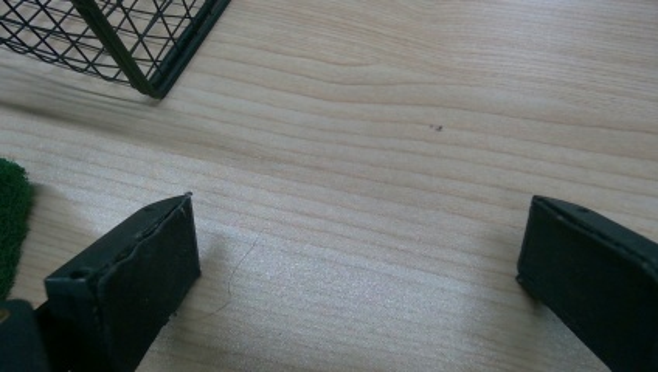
Operator: Find the real distance, not the image one, between the point at (362, 307) and the point at (258, 220).
A. 40 millimetres B. 25 millimetres
Robot: A.
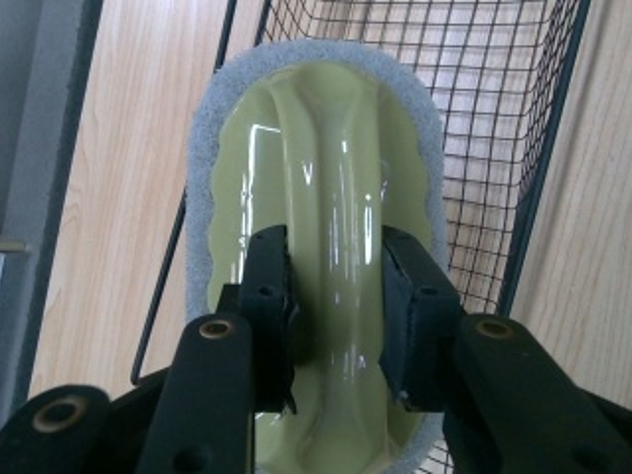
Operator: Find the real distance, not the image one, between the point at (32, 24) and the point at (332, 143).
A. 6583 millimetres B. 3285 millimetres C. 1639 millimetres
Robot: C.
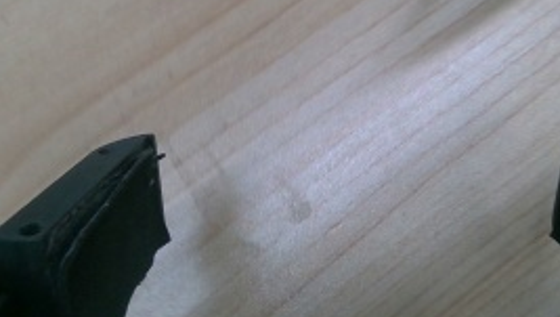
Operator: Find the real distance, not the image one, between the point at (114, 210) and the point at (506, 145).
A. 51 millimetres B. 97 millimetres C. 27 millimetres D. 14 millimetres
Robot: B.
